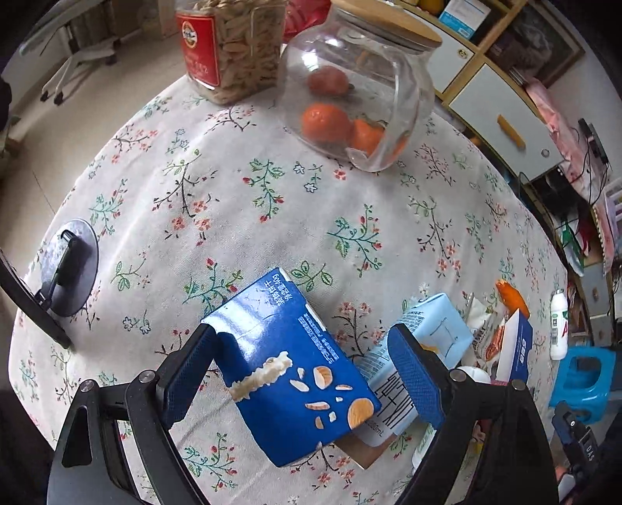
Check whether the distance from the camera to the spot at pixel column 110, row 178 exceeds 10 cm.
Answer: Yes
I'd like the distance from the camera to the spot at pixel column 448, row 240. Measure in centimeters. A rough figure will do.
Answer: 18
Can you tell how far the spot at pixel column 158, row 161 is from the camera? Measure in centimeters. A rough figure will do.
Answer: 15
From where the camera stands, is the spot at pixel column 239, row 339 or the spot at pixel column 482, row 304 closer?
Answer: spot at pixel column 239, row 339
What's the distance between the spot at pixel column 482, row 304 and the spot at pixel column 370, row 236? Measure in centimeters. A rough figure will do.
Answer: 13
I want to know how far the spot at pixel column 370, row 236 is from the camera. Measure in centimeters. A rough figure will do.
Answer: 16
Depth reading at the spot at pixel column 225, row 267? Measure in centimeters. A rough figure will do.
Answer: 14
